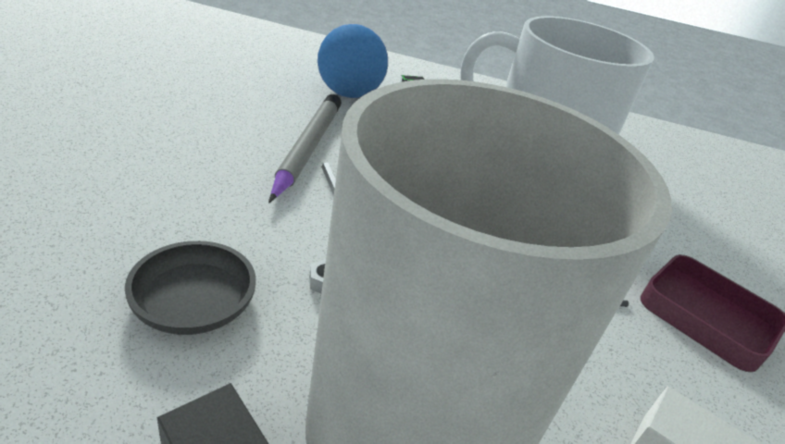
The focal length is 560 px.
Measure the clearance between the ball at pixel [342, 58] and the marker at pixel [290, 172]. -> approximately 0.8 cm
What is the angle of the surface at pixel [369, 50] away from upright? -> approximately 40°
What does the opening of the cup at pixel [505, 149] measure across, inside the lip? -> approximately 7.9 cm
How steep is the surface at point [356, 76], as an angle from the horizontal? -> approximately 90°
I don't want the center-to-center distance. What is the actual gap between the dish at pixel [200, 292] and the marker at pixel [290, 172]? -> approximately 4.9 cm
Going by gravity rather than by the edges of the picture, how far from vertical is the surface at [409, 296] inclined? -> approximately 0°
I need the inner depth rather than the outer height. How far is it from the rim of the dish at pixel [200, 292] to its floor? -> approximately 0.9 cm
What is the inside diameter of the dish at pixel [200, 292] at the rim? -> approximately 5.1 cm
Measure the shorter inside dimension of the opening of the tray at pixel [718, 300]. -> approximately 4.9 cm
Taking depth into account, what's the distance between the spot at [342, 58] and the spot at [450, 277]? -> approximately 33.0 cm
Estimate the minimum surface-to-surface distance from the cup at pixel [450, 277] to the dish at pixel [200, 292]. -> approximately 4.6 cm
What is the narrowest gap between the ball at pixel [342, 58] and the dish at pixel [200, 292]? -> approximately 19.7 cm
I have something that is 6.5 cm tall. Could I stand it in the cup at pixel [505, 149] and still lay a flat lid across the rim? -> yes
